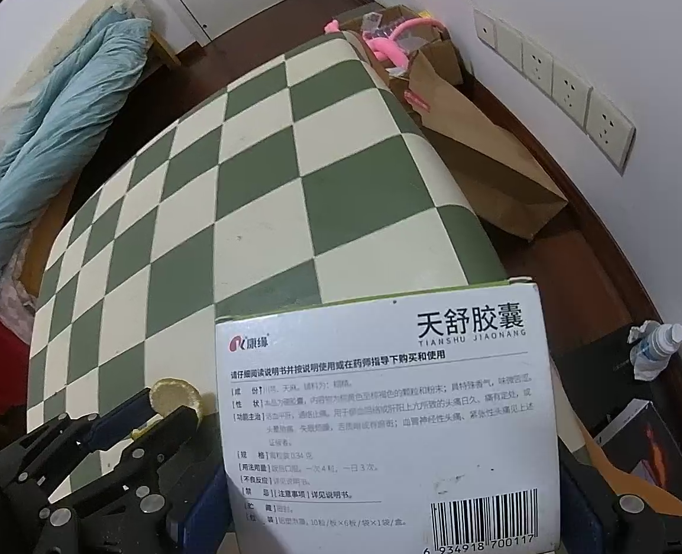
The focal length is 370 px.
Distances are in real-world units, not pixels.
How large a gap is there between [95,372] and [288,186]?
0.250 metres

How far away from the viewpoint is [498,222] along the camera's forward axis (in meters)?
0.593

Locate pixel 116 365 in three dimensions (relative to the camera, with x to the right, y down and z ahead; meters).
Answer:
(-0.203, 0.069, 0.273)

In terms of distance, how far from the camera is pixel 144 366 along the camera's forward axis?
0.256 meters

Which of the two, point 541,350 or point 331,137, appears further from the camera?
point 331,137

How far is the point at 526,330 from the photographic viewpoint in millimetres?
76

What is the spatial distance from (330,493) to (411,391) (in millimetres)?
32

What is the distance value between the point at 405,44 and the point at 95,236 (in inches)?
30.73

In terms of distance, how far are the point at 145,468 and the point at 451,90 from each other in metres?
0.724

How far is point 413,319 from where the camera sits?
0.084m

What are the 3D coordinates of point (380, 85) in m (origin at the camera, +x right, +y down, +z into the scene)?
(0.029, -0.174, 0.295)

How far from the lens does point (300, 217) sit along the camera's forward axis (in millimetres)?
250

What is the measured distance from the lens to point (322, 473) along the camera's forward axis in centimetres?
7.8

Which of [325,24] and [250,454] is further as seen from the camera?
[325,24]

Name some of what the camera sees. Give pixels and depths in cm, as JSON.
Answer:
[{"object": "open brown paper bag", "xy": [488, 163], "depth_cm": 51.0}]

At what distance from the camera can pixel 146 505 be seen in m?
0.066

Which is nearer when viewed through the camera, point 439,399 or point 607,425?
point 439,399

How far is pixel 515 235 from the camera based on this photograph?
0.643m
